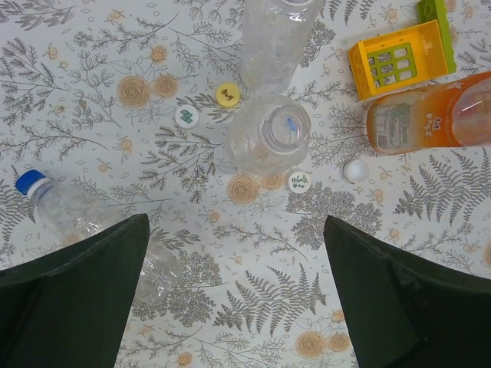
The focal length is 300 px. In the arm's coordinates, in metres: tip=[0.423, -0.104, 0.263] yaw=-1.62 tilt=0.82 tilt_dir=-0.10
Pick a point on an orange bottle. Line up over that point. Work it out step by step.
Orange bottle: at (439, 115)
Going straight down, the gripper lands at: (227, 189)
Gap right in the picture: about 0.171 m
Gap up in the picture: about 0.072 m
Picture right, in the arm's axes = (cos(yaw), sin(yaw)) = (cos(-1.62), sin(-1.62)) = (-0.049, -0.999)
Picture up, in the arm's axes = (-sin(yaw), cos(yaw)) = (0.999, -0.049)
Move = gap right * picture right + gap up * picture up = 0.171 * (-0.049, -0.999) + 0.072 * (0.999, -0.049) = (0.064, -0.174) m
Goal = tip + move = (0.423, -0.104) + (0.064, -0.174) = (0.487, -0.278) m
Length of the move = sqrt(0.064^2 + (-0.174)^2) = 0.185 m
Lined up before moving (within 0.02 m)? 0.185 >= 0.02, so no
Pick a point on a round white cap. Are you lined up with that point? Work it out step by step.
Round white cap: at (299, 180)
Going straight down, the gripper lands at: (227, 189)
Gap right in the picture: about 0.088 m
Gap up in the picture: about 0.013 m
Picture right, in the arm's axes = (cos(yaw), sin(yaw)) = (cos(-1.62), sin(-1.62)) = (-0.049, -0.999)
Picture up, in the arm's axes = (-sin(yaw), cos(yaw)) = (0.999, -0.049)
Move = gap right * picture right + gap up * picture up = 0.088 * (-0.049, -0.999) + 0.013 * (0.999, -0.049) = (0.009, -0.089) m
Goal = tip + move = (0.423, -0.104) + (0.009, -0.089) = (0.432, -0.193) m
Length of the move = sqrt(0.009^2 + (-0.089)^2) = 0.089 m
Lined up (within 0.02 m)? 0.089 >= 0.02, so no
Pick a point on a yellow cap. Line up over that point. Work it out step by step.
Yellow cap: at (227, 92)
Going straight down, the gripper lands at: (227, 189)
Gap right in the picture: about -0.002 m
Gap up in the picture: about 0.120 m
Picture right, in the arm's axes = (cos(yaw), sin(yaw)) = (cos(-1.62), sin(-1.62)) = (-0.049, -0.999)
Picture up, in the arm's axes = (-sin(yaw), cos(yaw)) = (0.999, -0.049)
Move = gap right * picture right + gap up * picture up = -0.002 * (-0.049, -0.999) + 0.120 * (0.999, -0.049) = (0.120, -0.004) m
Goal = tip + move = (0.423, -0.104) + (0.120, -0.004) = (0.543, -0.108) m
Length of the move = sqrt(0.120^2 + (-0.004)^2) = 0.120 m
Lined up before moving (within 0.02 m)? 0.120 >= 0.02, so no
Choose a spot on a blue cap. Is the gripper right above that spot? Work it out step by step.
Blue cap: at (31, 176)
Going straight down, the gripper lands at: (227, 189)
Gap right in the picture: about -0.225 m
Gap up in the picture: about 0.017 m
Picture right, in the arm's axes = (cos(yaw), sin(yaw)) = (cos(-1.62), sin(-1.62)) = (-0.049, -0.999)
Picture up, in the arm's axes = (-sin(yaw), cos(yaw)) = (0.999, -0.049)
Move = gap right * picture right + gap up * picture up = -0.225 * (-0.049, -0.999) + 0.017 * (0.999, -0.049) = (0.028, 0.224) m
Goal = tip + move = (0.423, -0.104) + (0.028, 0.224) = (0.451, 0.120) m
Length of the move = sqrt(0.028^2 + 0.224^2) = 0.226 m
Lined up (within 0.02 m)? 0.226 >= 0.02, so no
